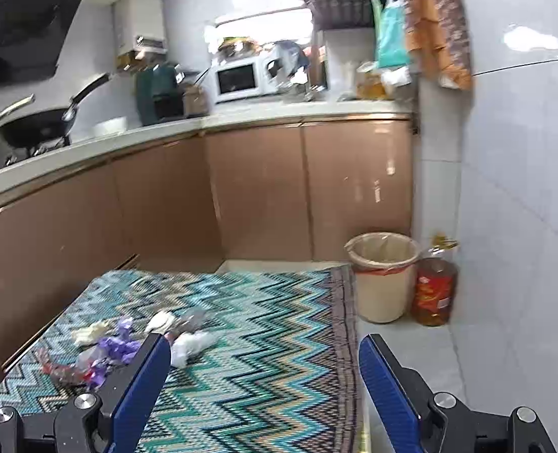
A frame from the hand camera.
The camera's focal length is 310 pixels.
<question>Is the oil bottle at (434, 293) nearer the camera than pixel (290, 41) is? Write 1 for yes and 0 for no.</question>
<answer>1</answer>
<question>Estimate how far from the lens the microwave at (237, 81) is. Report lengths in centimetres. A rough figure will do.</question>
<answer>Somewhere near 173cm.</answer>
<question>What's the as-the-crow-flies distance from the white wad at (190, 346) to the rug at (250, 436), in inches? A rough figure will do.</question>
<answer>I get 6in.</answer>
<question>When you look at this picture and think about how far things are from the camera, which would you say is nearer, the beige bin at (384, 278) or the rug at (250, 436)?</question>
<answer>That would be the rug.</answer>
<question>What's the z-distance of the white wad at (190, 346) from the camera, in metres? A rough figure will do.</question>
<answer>The depth is 0.40m.</answer>
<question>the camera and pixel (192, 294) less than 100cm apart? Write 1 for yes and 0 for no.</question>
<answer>1</answer>
